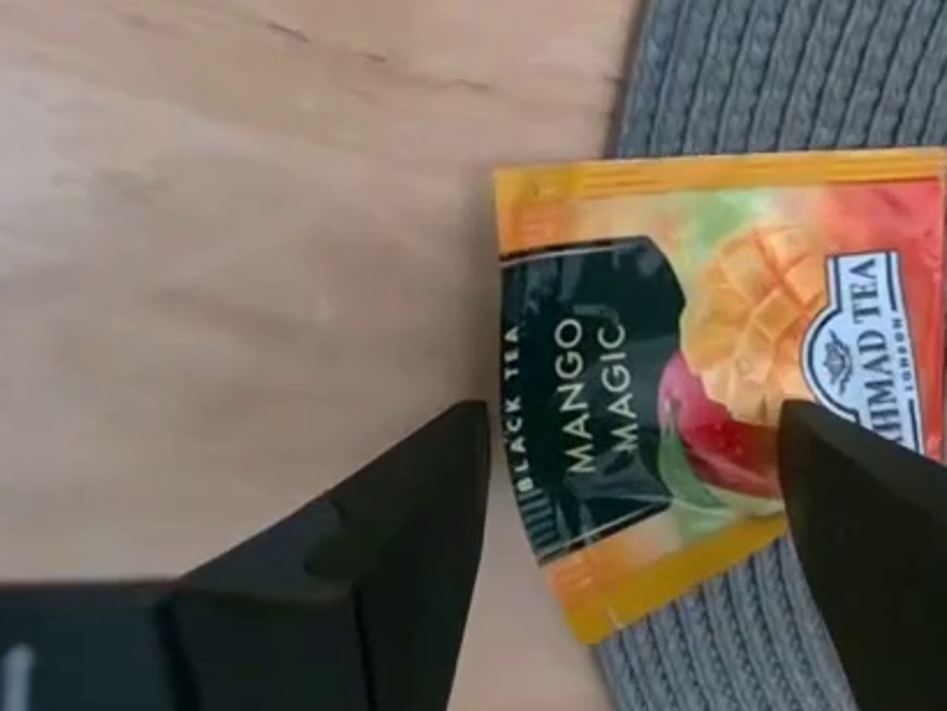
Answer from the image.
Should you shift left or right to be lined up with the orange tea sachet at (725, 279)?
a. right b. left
a. right
